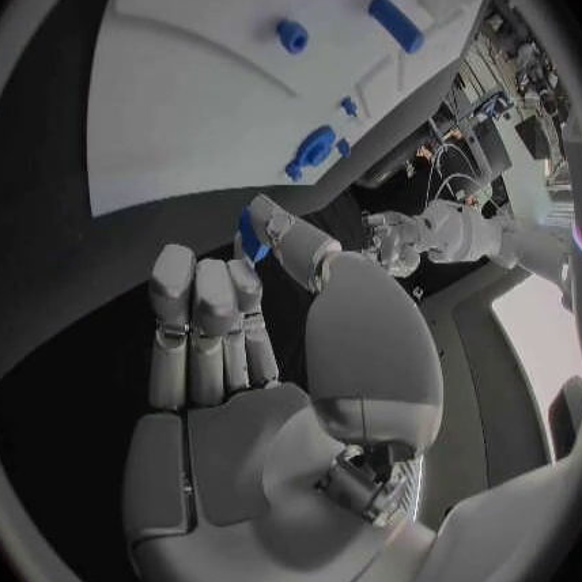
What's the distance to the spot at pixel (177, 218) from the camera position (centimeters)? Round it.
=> 17
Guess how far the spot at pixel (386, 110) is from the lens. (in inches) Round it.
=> 9
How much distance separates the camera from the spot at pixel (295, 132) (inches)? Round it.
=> 7
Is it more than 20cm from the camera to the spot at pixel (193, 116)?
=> no
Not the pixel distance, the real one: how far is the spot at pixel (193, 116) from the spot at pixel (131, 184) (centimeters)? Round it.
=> 6
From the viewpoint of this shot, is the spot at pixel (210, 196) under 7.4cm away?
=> no
